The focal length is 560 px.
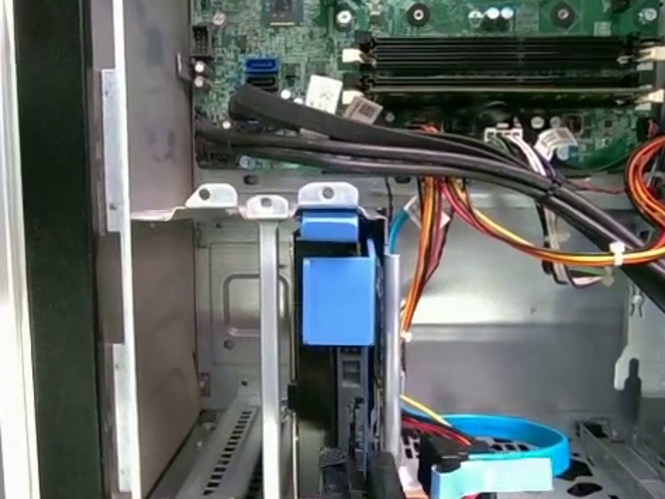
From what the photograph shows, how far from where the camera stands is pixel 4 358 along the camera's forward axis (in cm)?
33.3

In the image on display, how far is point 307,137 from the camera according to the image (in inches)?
9.32

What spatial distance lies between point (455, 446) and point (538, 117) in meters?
0.19

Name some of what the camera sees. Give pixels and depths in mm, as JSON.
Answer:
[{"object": "disk", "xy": [337, 330], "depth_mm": 165}]

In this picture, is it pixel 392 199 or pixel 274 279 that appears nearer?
pixel 274 279

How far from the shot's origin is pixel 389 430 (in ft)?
0.58

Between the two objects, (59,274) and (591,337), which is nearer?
(59,274)

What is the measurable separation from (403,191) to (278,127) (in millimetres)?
95

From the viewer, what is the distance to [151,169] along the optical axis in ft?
0.80

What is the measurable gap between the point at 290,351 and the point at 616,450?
0.741 feet

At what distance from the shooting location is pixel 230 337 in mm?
323

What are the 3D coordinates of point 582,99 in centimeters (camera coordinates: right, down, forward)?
(12.4, -7.4, 27.6)

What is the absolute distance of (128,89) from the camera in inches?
8.66

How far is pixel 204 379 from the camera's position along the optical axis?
0.32 m

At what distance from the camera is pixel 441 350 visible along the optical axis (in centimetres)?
32.3

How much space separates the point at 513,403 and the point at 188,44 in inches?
10.67

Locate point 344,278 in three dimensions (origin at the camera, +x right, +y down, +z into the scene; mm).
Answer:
(3, 8, 164)

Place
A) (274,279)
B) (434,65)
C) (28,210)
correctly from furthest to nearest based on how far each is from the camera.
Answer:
(434,65) > (274,279) > (28,210)
